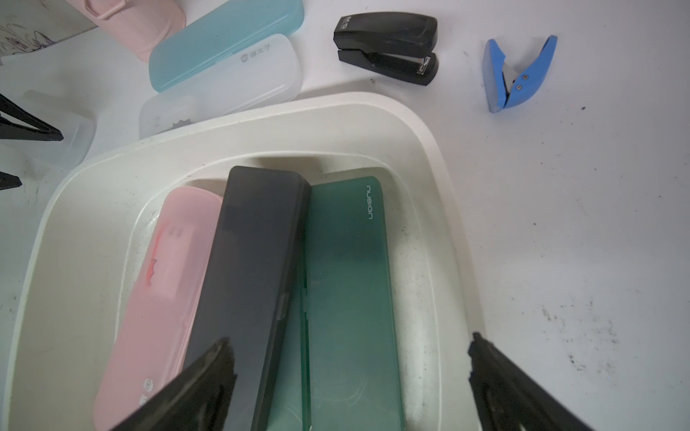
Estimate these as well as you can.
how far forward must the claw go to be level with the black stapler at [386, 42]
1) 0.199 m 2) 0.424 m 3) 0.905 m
1)
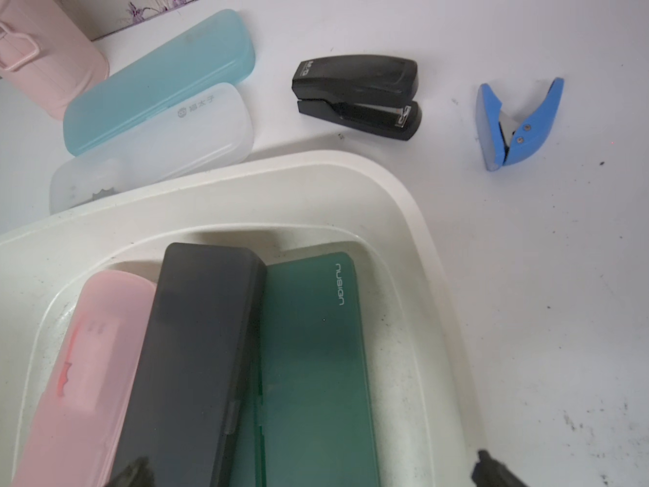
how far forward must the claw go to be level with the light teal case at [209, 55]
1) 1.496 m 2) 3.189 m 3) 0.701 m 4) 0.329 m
4)
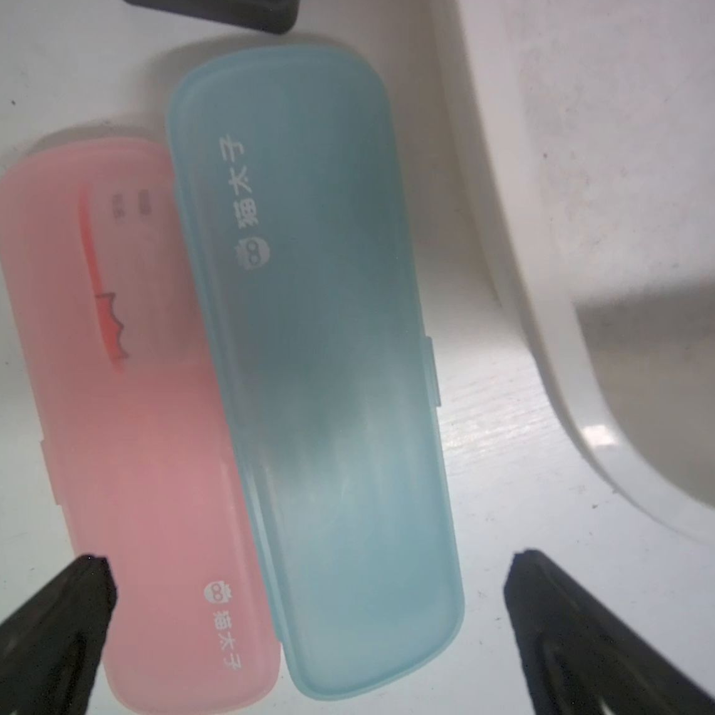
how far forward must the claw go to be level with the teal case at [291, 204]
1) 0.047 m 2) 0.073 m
2)
